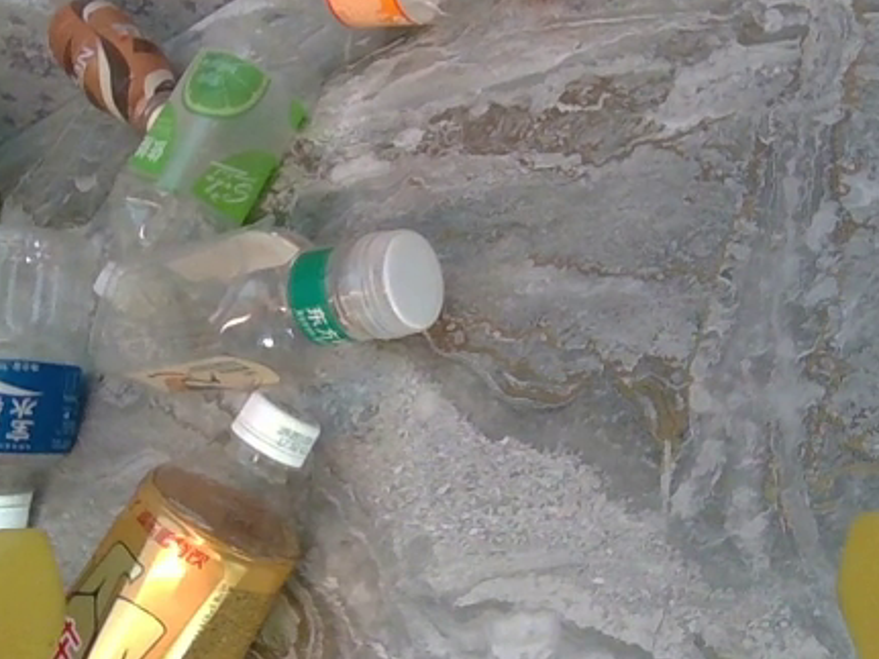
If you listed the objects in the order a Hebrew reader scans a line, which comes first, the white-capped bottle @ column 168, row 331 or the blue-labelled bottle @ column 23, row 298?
The white-capped bottle.
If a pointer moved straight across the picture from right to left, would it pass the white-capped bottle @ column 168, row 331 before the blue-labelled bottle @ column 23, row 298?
Yes.
